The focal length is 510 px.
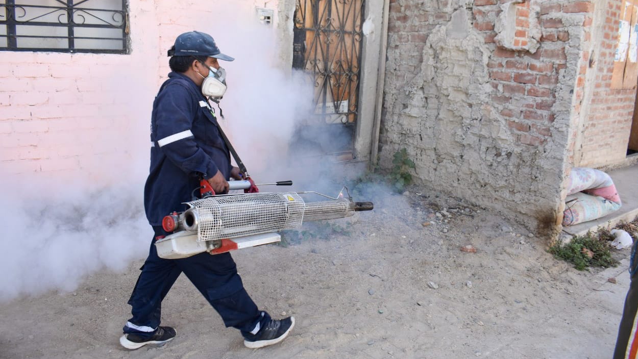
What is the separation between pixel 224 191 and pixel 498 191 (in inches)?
138

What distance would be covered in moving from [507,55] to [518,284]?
2285 millimetres

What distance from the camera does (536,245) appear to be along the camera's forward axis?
5.01 metres

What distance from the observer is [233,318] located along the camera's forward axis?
309cm

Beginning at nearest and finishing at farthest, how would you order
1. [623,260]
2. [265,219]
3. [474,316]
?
1. [265,219]
2. [474,316]
3. [623,260]

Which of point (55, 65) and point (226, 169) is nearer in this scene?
point (226, 169)

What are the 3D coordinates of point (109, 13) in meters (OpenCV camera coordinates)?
(-1.88, -1.49, 4.55)

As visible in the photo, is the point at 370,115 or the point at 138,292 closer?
the point at 138,292

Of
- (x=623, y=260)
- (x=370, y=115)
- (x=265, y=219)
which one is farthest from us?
(x=370, y=115)

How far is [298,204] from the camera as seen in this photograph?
117 inches

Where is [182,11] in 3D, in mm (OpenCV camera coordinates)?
(-1290, -1588, 4797)

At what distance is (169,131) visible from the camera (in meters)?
2.74

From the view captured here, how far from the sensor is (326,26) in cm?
597

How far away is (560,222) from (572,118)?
1051mm

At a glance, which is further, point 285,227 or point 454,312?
point 454,312

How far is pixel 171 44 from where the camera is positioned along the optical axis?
478 cm

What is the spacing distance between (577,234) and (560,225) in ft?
0.67

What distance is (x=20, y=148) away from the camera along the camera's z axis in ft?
13.8

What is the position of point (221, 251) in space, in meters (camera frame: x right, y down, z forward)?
(-0.53, 0.39, 2.76)

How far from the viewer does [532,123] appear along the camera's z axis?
16.6ft

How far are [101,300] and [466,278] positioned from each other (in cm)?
299

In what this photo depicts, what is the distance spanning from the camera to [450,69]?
223 inches

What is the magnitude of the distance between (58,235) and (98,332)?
3.77 feet
